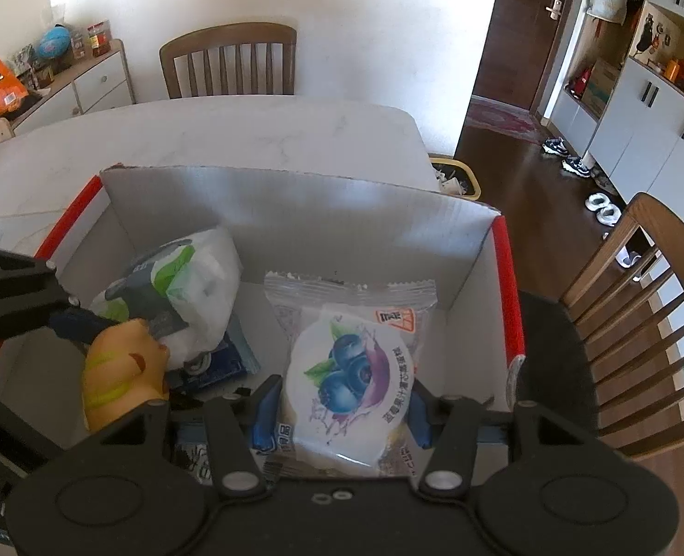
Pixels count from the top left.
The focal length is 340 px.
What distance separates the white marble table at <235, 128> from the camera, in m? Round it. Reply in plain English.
The white marble table at <235, 128> has a depth from the camera of 0.42 metres.
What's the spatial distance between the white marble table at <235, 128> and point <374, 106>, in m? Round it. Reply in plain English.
A straight line from the white marble table at <235, 128> to point <374, 106> would be 0.21 metres long.
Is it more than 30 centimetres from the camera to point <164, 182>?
No.
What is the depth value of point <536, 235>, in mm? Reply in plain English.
The z-distance from the camera to point <536, 235> is 1437 millimetres.
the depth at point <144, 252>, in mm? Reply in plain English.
In camera coordinates, point <144, 252> has a depth of 244 millimetres.
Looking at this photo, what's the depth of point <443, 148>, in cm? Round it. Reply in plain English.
The range from the camera to point <443, 148> is 120 centimetres.
